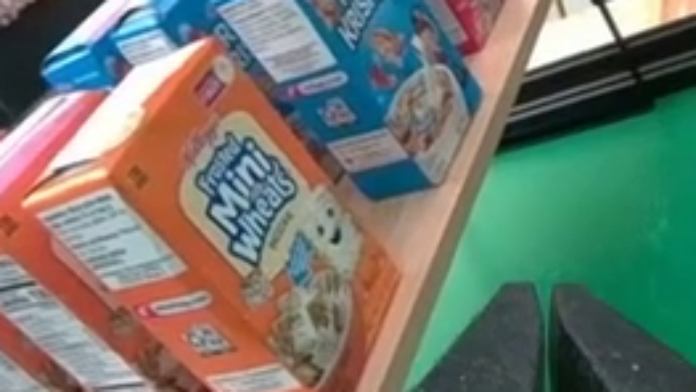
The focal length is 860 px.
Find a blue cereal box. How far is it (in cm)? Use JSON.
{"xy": [318, 6], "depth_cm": 34.3}
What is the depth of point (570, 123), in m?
0.66
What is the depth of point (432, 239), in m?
0.36
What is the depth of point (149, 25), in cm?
37.6
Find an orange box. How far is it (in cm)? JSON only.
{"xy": [183, 199], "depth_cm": 26.2}
